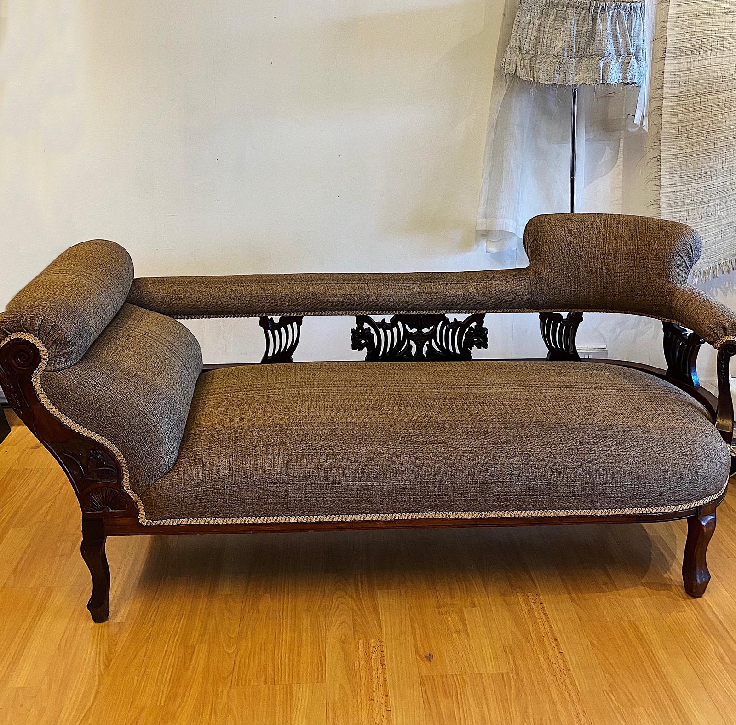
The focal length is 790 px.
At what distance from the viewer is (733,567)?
189cm

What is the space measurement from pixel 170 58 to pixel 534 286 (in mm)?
1422

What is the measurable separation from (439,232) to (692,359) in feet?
3.65

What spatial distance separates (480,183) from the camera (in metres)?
2.73

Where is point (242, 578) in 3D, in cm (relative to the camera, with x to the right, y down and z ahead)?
(-30, 52, 189)

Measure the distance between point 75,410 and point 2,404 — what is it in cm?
158

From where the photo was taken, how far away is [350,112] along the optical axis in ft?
8.71

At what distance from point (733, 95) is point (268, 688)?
2.20m

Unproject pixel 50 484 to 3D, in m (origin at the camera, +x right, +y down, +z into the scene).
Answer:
(-0.95, 0.37, 2.36)

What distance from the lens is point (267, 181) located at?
2.72 metres

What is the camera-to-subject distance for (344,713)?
148 cm

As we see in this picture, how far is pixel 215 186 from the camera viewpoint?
272 cm

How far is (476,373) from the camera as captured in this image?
1.95 m

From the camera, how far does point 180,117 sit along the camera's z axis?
264 centimetres

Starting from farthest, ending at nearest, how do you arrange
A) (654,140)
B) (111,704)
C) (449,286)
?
(654,140) > (449,286) > (111,704)

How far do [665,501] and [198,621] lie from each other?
104cm

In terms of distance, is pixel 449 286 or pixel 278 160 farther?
pixel 278 160

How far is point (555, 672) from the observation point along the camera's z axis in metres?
1.57

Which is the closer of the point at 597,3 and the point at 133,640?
the point at 133,640

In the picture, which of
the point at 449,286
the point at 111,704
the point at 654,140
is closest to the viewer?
the point at 111,704

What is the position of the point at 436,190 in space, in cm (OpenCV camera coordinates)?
(24, -60, 274)

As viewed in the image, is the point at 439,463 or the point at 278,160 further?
the point at 278,160

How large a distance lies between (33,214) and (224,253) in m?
0.66
